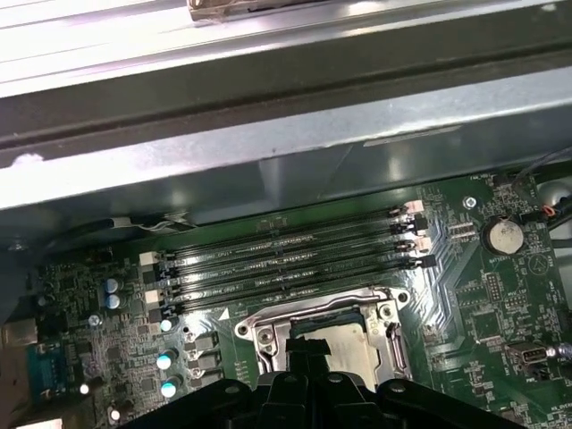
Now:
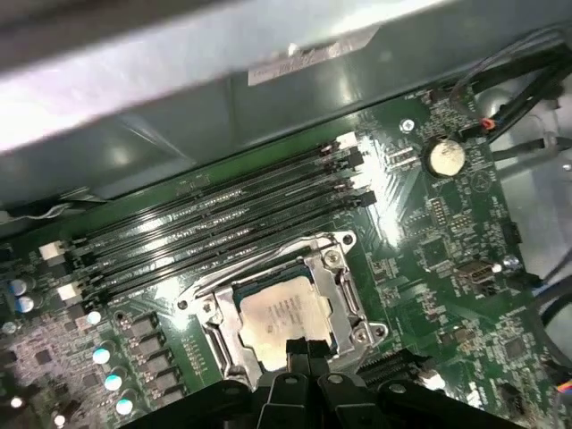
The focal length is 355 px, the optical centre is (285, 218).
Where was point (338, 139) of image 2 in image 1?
[406, 205]
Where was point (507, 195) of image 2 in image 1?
[564, 282]
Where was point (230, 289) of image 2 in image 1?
[288, 323]
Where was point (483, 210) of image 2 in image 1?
[539, 293]
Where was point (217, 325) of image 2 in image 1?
[270, 356]
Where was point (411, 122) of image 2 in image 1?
[474, 200]
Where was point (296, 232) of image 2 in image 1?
[356, 282]
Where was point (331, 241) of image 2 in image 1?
[387, 296]
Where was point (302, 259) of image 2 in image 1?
[358, 308]
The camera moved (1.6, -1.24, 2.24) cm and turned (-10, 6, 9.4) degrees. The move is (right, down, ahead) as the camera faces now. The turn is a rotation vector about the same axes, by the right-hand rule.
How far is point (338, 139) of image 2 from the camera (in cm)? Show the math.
Match in image 1: (406, 205)
Lens distortion: small
With the camera's turn undone = (406, 205) rotated by (10, -6, -9.4) degrees = (360, 127)
Disparity in x = 360 - 338 = 22 px
Pixels from centre = 360 - 285 = 75 px
Depth = (focal length * move right - pixels from centre * move ahead) / disparity = (355 * 1.6 - 75 * 2.24) / 22 = (568 - 168) / 22 = 400 / 22 = 18.2 cm
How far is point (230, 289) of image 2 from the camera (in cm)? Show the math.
Match in image 1: (288, 323)
Lens distortion: small
With the camera's turn undone = (288, 323) rotated by (10, -6, -9.4) degrees = (263, 260)
Disparity in x = 263 - 230 = 33 px
Pixels from centre = 263 - 285 = -22 px
Depth = (focal length * move right - pixels from centre * move ahead) / disparity = (355 * 1.6 - (-22) * 2.24) / 33 = (568 - (-49.28)) / 33 = 617.28 / 33 = 18.7 cm
